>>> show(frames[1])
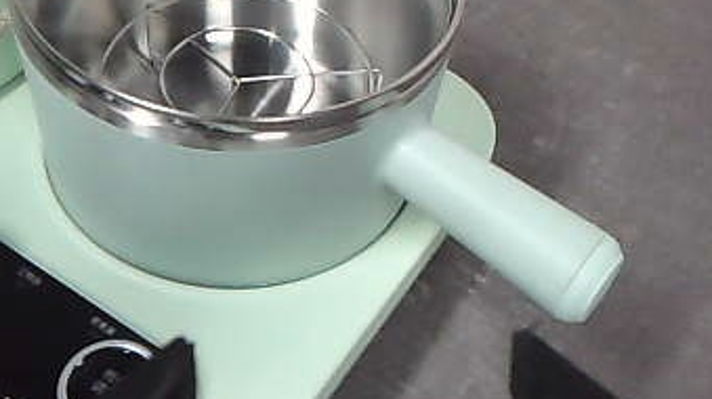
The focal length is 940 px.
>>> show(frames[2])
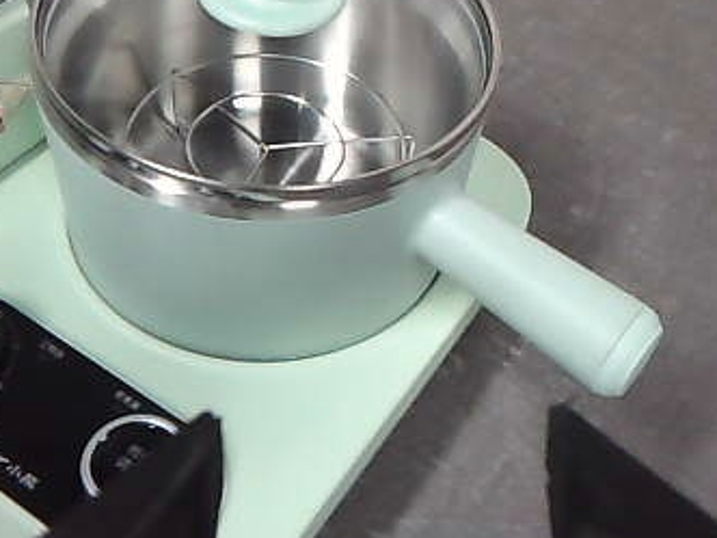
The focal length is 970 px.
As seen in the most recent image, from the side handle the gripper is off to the left.
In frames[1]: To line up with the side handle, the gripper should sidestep right.
